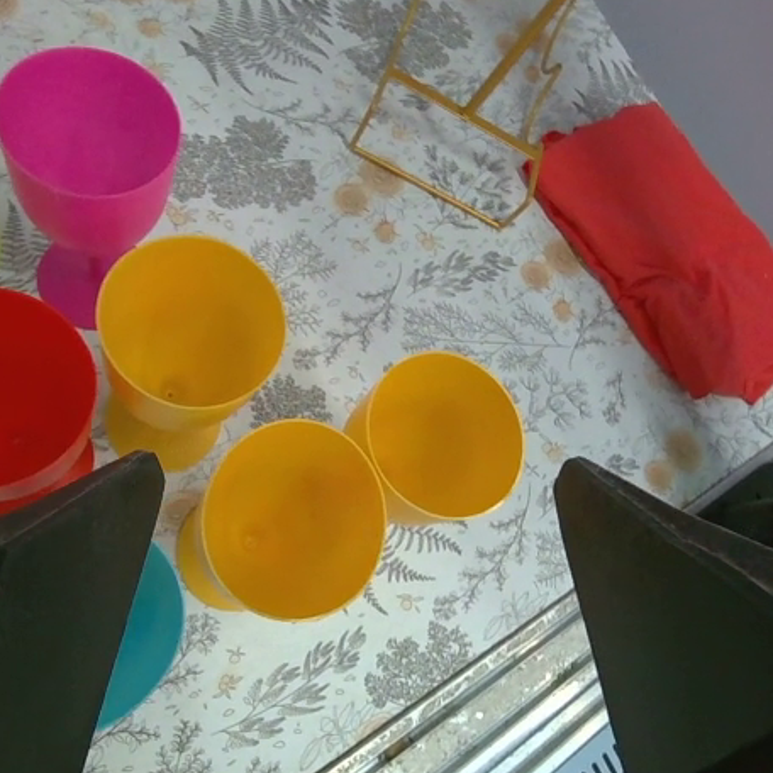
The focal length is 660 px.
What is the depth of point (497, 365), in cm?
53.9
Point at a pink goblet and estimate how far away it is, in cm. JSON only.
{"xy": [88, 124], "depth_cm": 35.0}
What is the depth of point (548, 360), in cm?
55.9
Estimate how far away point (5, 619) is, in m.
0.087
